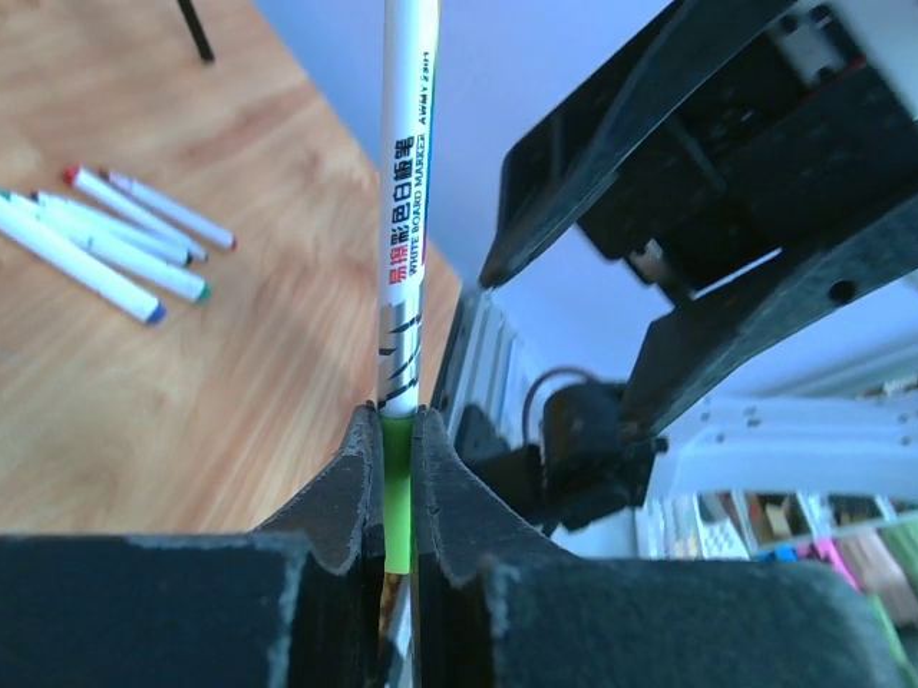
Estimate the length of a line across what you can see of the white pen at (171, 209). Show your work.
Physical span ≈ 8.3 cm
Edge pixels: (103, 171), (236, 245)
Apparent span = sqrt((236 - 103)^2 + (245 - 171)^2) = 152 px
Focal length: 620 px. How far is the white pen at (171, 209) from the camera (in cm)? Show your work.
Distance = focal length * physical span / apparent span = 620 * 8.3 / 152 = 33.9 cm
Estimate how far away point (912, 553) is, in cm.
333.1
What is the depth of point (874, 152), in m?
0.19
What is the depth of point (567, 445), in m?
0.41
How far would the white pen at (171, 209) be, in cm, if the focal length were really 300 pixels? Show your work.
Distance = focal length * physical span / apparent span = 300 * 8.3 / 152 = 16.4 cm
